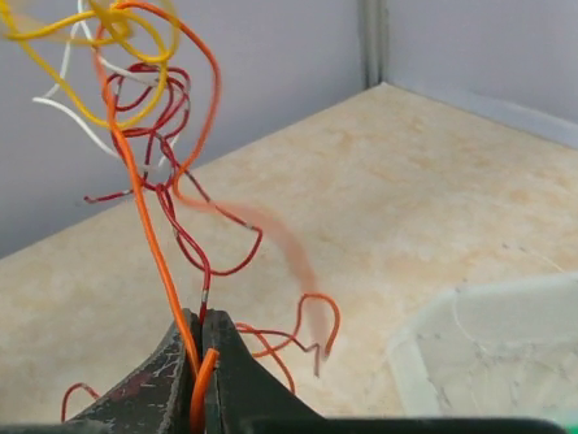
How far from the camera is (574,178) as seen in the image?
64.6cm

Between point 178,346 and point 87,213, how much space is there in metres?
0.69

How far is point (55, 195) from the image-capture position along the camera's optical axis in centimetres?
71.2

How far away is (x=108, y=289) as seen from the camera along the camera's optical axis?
584 mm

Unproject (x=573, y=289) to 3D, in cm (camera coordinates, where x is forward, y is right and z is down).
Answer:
(41.8, 19.9, 5.2)

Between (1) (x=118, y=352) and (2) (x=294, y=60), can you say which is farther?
(2) (x=294, y=60)

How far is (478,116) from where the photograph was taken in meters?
0.79

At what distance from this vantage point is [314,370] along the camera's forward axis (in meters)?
0.47

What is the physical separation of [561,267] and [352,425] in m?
0.56

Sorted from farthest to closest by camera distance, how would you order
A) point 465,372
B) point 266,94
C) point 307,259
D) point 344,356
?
point 266,94 → point 307,259 → point 344,356 → point 465,372

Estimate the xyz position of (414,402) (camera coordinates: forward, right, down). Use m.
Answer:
(0.393, 0.086, 0.128)

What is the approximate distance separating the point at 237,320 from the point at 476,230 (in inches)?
10.24

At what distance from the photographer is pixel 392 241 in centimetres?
59.5

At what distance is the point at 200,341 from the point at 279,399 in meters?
0.04

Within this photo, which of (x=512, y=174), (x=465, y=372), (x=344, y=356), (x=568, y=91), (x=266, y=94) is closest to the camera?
(x=465, y=372)

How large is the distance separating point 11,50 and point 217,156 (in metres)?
0.32

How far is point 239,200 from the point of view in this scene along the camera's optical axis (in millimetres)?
689

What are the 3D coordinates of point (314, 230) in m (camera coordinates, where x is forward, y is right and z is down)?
(0.623, 0.026, 0.016)

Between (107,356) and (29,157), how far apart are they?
0.31 meters

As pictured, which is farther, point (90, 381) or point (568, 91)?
point (568, 91)

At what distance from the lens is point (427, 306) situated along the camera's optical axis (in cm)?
42.5

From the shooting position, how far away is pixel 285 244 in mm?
610
